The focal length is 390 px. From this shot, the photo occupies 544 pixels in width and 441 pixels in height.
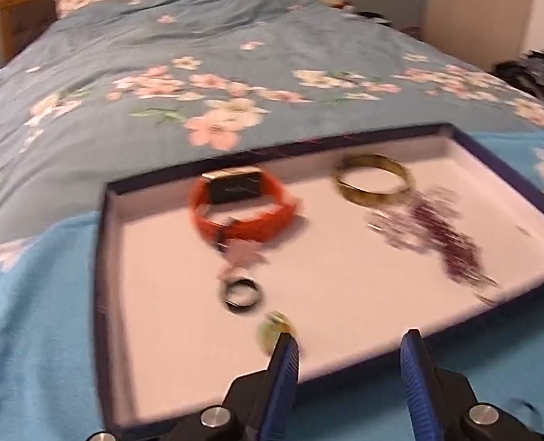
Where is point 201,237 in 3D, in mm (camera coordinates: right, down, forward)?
(-47, 11, 259)

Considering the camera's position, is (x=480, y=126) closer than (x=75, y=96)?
Yes

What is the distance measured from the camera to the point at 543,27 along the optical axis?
1402 millimetres

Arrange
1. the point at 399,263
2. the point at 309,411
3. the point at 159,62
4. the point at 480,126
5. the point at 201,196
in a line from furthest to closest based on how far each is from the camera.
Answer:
the point at 159,62 → the point at 480,126 → the point at 201,196 → the point at 399,263 → the point at 309,411

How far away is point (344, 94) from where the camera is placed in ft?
2.332

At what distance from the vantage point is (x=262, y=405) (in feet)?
0.269

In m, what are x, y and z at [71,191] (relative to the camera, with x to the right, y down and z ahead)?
(-0.246, -0.037, 0.428)

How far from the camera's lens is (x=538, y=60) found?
4.273ft

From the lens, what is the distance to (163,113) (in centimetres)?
53.5

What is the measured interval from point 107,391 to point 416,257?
7.59 inches

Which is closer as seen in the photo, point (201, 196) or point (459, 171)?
point (201, 196)

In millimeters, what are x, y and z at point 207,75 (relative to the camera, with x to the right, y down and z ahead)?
(-144, -303, 773)

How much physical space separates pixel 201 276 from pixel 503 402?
0.600 ft

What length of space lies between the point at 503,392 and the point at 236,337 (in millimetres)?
141

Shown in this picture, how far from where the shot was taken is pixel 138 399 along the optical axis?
170 mm

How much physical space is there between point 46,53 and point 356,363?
5.277 ft

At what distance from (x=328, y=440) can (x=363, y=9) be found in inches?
102.21

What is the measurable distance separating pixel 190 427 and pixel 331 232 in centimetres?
19.5

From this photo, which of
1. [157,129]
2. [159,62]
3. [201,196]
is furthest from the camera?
[159,62]

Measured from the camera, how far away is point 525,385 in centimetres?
15.4

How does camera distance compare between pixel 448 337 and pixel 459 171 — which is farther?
pixel 459 171

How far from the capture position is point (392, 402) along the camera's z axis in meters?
0.161

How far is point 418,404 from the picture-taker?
0.081 m
